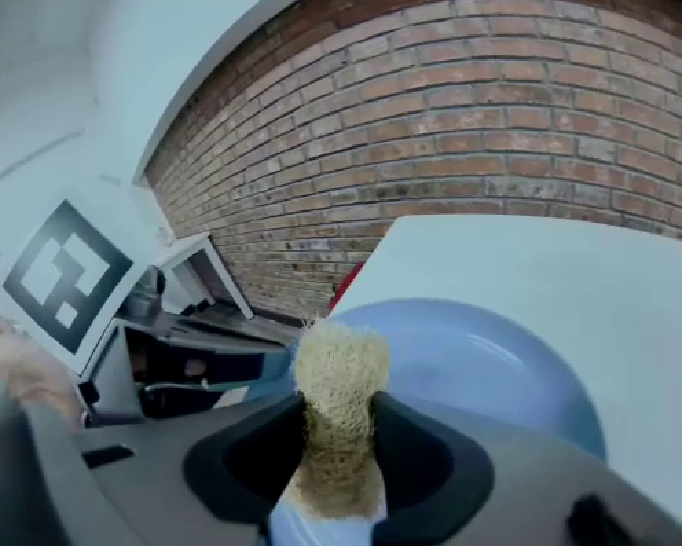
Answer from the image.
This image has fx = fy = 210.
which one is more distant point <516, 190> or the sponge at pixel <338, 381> Point <516, 190>
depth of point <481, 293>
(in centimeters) ~23.6 cm
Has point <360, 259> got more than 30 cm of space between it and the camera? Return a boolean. True
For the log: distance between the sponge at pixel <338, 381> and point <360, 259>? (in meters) ~0.760 m
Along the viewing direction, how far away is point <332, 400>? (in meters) ~0.082 m
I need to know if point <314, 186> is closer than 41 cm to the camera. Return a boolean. False
